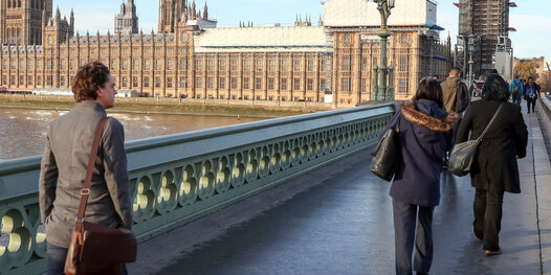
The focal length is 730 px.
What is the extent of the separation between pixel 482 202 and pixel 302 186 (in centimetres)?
402

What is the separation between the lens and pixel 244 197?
954 centimetres

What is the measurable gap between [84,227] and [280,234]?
4.06m

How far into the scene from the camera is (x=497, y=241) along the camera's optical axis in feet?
22.6

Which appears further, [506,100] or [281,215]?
[281,215]

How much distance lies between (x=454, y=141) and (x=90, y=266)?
9114 mm

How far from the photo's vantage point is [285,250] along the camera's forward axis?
684cm

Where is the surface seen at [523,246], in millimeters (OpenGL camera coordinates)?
(2423, -1068, -7271)

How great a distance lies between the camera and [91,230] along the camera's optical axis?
364cm

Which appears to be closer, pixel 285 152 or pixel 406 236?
pixel 406 236

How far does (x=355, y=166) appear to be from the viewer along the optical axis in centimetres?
1372

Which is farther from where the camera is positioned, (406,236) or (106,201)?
(406,236)

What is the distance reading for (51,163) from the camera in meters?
3.90

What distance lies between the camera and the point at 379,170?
5.57 meters

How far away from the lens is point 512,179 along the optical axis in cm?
683

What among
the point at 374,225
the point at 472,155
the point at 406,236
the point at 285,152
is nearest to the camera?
the point at 406,236

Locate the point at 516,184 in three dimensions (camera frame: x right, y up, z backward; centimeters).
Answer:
(224, -44, -688)

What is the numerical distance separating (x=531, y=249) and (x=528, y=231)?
864mm

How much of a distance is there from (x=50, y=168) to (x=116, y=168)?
43 cm

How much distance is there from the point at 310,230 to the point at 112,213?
4.18 metres

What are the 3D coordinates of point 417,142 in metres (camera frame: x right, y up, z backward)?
(1.08, -0.04, -5.63)

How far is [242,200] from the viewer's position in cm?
943

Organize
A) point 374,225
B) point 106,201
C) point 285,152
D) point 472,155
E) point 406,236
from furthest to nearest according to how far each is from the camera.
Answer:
point 285,152 → point 374,225 → point 472,155 → point 406,236 → point 106,201
